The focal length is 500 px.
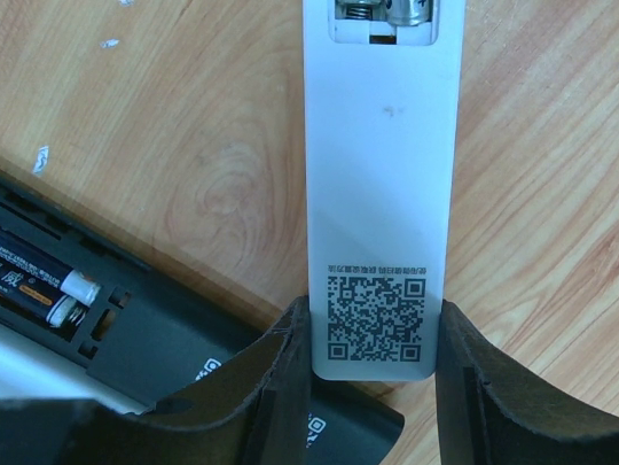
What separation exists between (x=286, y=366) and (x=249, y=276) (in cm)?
6.0

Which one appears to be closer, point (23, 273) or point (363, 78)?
point (363, 78)

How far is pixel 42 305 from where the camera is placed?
0.15 meters

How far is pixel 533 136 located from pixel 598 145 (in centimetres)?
1.9

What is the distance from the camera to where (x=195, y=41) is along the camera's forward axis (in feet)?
0.43

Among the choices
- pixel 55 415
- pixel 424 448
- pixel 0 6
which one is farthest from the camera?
pixel 424 448

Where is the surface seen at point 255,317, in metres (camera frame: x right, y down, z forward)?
(-0.016, 0.026, 0.156)

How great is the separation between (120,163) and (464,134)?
0.09 m

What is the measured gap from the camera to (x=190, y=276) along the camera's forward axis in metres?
0.15

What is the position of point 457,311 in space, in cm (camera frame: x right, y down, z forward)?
(4.0, 2.1, 12.8)

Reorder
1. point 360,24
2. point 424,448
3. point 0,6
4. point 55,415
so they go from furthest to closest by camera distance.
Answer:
point 424,448
point 0,6
point 360,24
point 55,415

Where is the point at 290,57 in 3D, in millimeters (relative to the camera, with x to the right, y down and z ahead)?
(-4, -45, 131)

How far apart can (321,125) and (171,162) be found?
0.05 m

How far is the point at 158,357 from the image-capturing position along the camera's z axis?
0.477ft

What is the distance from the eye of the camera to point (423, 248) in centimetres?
12.1

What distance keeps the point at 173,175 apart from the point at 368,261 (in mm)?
60

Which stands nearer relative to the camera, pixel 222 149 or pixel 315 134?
pixel 315 134

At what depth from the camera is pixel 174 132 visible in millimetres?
140

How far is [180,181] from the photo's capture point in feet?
0.47

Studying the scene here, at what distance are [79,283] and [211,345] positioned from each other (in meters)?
0.04

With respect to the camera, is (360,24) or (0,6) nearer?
(360,24)

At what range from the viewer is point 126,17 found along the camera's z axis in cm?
13.2

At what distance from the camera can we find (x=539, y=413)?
0.07 metres
